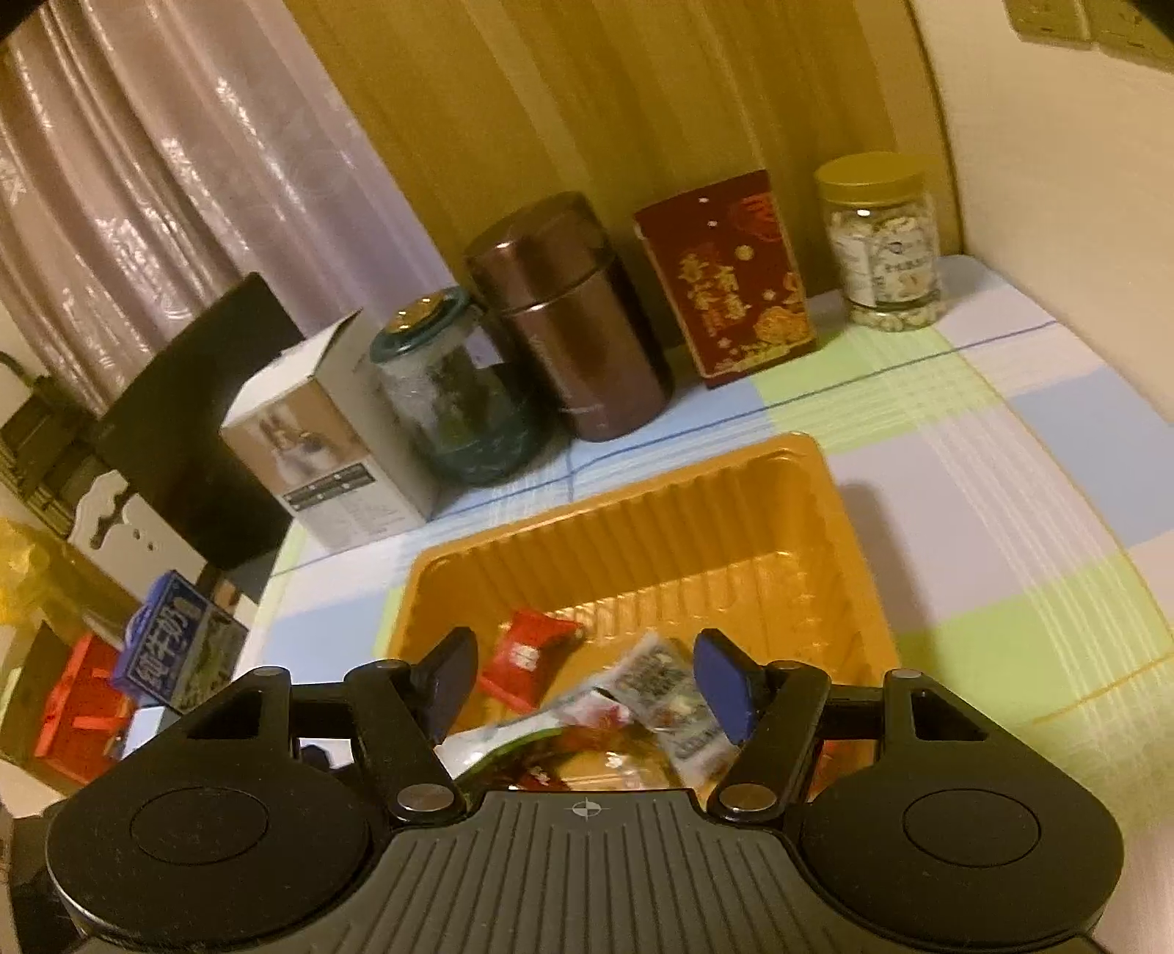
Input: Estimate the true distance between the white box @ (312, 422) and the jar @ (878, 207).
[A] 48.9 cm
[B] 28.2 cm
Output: A
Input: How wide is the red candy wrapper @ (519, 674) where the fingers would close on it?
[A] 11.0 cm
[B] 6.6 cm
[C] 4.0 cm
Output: C
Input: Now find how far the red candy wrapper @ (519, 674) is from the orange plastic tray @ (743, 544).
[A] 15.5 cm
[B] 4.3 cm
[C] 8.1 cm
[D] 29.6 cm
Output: A
